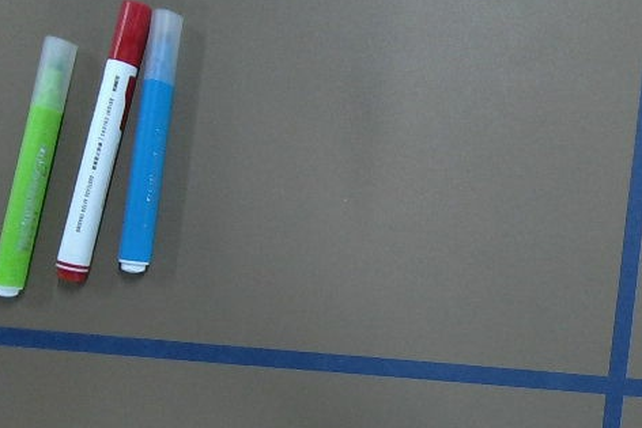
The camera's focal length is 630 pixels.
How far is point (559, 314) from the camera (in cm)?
34.5
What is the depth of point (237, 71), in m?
0.332
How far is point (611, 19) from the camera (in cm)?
34.2
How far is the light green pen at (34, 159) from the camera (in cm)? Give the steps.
Actual span ≈ 13.5 cm
Edge pixels: (4, 297), (62, 39)
Span in pixels = √((62 − 4)² + (297 − 39)²) = 264 px
Depth = focal length × actual span / span in pixels = 630 × 13.5 / 264 = 32.2 cm
